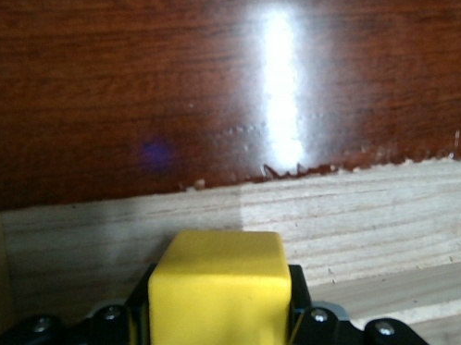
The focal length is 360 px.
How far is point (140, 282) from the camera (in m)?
0.138
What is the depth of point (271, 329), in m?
0.125
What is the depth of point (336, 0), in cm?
11.6
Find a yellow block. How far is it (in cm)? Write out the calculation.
Pixel: (218, 286)
Endpoints: (150, 302), (289, 302)
Size in pixels = 289 − 150 = 139 px
True size ≈ 4.8 cm
Depth = focal length × true size / size in pixels = 360 × 4.8 / 139 = 12.4 cm
